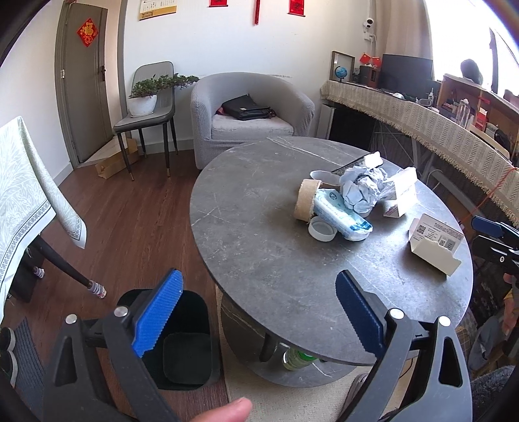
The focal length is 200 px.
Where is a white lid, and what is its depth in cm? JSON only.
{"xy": [321, 229], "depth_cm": 20.3}
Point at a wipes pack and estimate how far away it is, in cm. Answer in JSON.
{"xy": [341, 214], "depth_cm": 19.1}
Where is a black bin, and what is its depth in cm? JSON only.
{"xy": [182, 341], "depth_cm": 51.4}
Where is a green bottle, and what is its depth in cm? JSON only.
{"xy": [295, 357], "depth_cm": 31.0}
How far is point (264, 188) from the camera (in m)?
0.27
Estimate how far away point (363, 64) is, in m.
1.24
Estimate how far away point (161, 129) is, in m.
1.46
